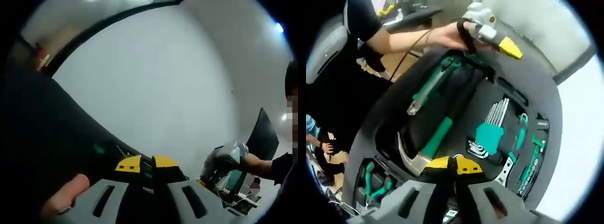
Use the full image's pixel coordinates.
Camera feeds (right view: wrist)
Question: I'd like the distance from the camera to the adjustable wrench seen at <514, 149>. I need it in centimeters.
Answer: Depth: 15.6 cm.

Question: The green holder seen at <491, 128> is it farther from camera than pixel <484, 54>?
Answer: No

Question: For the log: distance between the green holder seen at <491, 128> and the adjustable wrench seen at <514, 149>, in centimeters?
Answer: roughly 6.9 cm

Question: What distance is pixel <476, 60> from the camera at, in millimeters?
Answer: Its depth is about 206 mm.

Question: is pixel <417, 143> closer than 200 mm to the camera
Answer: Yes

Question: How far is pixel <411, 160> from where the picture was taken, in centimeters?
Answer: It's roughly 12.6 cm from the lens.

